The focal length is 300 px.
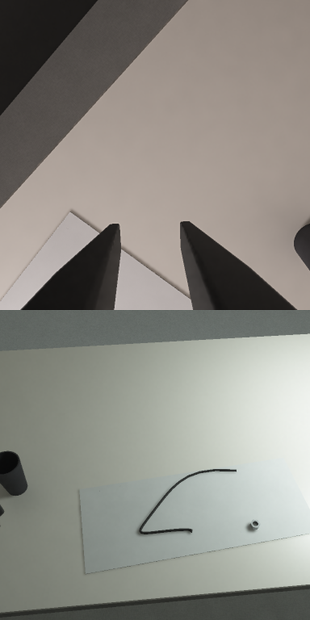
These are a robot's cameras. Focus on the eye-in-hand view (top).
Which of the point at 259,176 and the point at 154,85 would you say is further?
the point at 259,176

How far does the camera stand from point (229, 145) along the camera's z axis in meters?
0.334

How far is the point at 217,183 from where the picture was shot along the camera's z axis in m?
0.341

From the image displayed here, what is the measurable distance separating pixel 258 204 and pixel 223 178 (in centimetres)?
5.2

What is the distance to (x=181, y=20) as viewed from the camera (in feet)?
1.010

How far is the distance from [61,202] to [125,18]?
0.800 metres

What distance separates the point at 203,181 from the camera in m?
0.340

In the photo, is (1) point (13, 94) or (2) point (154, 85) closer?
(2) point (154, 85)

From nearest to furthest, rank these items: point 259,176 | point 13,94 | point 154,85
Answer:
point 154,85, point 259,176, point 13,94

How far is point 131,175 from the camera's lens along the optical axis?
1.104ft

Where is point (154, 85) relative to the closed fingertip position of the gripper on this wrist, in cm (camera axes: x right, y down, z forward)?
(0.1, -10.7, 20.1)

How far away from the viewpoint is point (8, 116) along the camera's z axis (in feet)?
3.303

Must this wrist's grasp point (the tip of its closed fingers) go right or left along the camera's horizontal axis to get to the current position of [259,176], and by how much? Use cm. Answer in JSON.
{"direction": "right", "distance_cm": 12.0}

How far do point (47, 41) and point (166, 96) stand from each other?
69.5cm

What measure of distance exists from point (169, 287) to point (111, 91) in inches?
9.60

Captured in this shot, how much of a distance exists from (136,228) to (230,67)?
0.208 meters

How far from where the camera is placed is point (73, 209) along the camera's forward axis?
34.2 cm

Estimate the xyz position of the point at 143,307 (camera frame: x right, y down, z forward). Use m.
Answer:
(-0.015, 0.189, 0.366)

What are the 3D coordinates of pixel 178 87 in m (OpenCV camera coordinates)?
(0.026, -0.073, 0.320)

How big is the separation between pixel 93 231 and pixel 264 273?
0.694ft

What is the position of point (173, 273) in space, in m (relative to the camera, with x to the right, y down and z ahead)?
(0.022, 0.144, 0.361)

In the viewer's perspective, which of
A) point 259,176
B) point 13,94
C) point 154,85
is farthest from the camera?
point 13,94

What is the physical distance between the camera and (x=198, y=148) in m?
0.333

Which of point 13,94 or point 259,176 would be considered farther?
point 13,94

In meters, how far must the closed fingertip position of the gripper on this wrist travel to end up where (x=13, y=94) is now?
0.991

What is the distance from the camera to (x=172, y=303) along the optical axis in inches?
14.41
